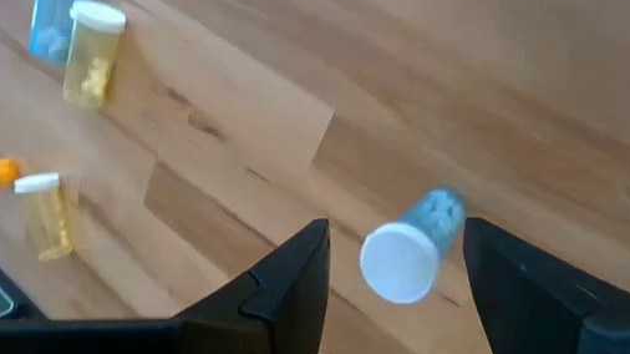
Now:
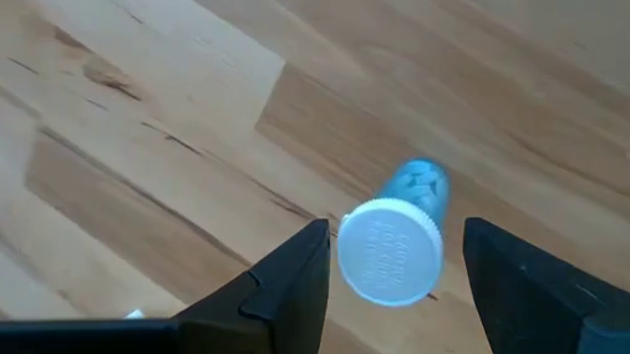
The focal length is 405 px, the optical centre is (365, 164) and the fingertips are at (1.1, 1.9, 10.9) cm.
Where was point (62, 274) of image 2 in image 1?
[169, 274]
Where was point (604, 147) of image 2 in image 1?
[596, 181]
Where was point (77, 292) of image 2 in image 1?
[179, 288]
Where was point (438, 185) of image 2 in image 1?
[454, 210]
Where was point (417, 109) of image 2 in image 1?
[439, 149]
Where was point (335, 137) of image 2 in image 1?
[374, 171]
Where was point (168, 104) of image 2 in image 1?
[248, 144]
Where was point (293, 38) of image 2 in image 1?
[341, 94]
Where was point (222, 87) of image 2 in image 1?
[287, 132]
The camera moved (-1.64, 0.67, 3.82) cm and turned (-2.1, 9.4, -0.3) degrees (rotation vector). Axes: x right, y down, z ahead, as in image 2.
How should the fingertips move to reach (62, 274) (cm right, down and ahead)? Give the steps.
In image 1: (169, 274)
Lens distortion: small
Corrected for the turn = (169, 274) rotated by (2.1, -9.4, 0.3) degrees = (81, 267)
Shift in x = 81 - 62 = 19 px
Pixels from centre = 81 - 365 = -284 px
Depth = (focal length * move right - pixels from centre * move ahead) / shift = (405 * (-1.64) - (-284) * 3.82) / 19 = (-664.2 - (-1084.88)) / 19 = 420.68 / 19 = 22.1 cm
Right of the camera ~ -16.8 cm
Down from the camera ~ 6.2 cm
From the fingertips = (right, down, depth) - fingertips = (-16.8, 6.2, 22.1) - (1.1, 1.9, 10.9) = (-17.9, 4.3, 11.2) cm
Between the fingers? no
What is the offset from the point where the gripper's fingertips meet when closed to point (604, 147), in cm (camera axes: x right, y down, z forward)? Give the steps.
In image 1: (596, 181)
Lens distortion: small
Corrected for the turn = (596, 181) rotated by (2.1, -9.4, 0.3) degrees = (515, 166)
Shift in x = 515 - 604 = -89 px
Pixels from centre = 515 - 365 = 150 px
Depth = (focal length * move right - pixels from centre * move ahead) / shift = (405 * (-1.64) - 150 * 3.82) / (-89) = (-664.2 - 573) / (-89) = -1237.2 / (-89) = 13.9 cm
Right of the camera = (x - centre x) * depth / focal length = (604 - 365) * 13.9 / 405 = 8.2 cm
Down from the camera = (y - centre y) * depth / focal length = (147 - 164) * 13.9 / 405 = -0.6 cm
From the fingertips = (right, down, depth) - fingertips = (8.2, -0.6, 13.9) - (1.1, 1.9, 10.9) = (7.1, -2.5, 3.0) cm
Between the fingers? no
